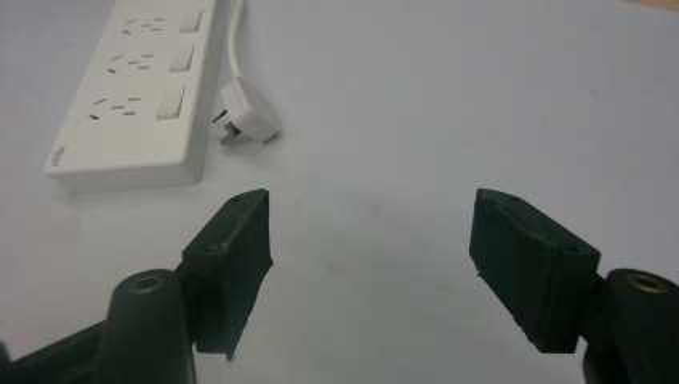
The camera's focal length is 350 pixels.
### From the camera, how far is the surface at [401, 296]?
18.5 cm.

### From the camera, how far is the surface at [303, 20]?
30.7 cm.

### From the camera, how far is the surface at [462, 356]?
17.0 cm.

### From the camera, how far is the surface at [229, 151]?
23.8 cm.

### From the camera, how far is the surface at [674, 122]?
23.6 cm.

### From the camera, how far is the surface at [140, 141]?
21.4 cm.

